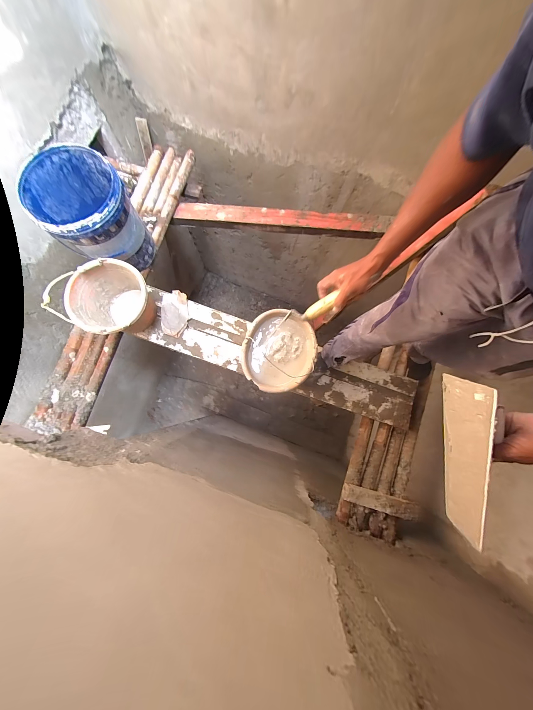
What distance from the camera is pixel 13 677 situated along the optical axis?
24.1 cm

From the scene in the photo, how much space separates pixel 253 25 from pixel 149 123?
668mm

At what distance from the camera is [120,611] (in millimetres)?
317

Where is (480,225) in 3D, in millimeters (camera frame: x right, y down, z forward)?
(337, -205, 378)

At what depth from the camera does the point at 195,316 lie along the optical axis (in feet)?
3.20

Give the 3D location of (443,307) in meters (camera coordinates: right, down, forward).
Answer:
(0.342, -0.092, 0.461)

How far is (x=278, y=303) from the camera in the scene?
244.7 centimetres

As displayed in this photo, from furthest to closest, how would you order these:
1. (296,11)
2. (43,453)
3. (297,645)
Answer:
(296,11) > (43,453) > (297,645)

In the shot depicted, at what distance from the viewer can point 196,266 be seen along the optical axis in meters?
2.23

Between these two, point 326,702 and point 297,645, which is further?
point 297,645

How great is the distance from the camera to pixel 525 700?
38.5 cm

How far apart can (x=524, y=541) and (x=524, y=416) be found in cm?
67.3

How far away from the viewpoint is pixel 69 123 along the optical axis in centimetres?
90.9

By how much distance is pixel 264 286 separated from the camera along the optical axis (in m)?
2.34

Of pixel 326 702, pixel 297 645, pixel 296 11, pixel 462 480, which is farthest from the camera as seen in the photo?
pixel 296 11

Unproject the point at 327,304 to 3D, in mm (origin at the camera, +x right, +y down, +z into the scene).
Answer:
(134, -111, 525)

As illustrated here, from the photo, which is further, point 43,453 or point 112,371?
point 112,371

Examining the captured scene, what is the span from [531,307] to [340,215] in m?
0.90

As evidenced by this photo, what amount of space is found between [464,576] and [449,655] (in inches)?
16.57

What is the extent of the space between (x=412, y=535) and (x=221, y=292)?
2.29 m

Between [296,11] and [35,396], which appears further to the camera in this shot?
[35,396]

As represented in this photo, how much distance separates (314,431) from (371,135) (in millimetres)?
2093

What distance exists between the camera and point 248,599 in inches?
15.59
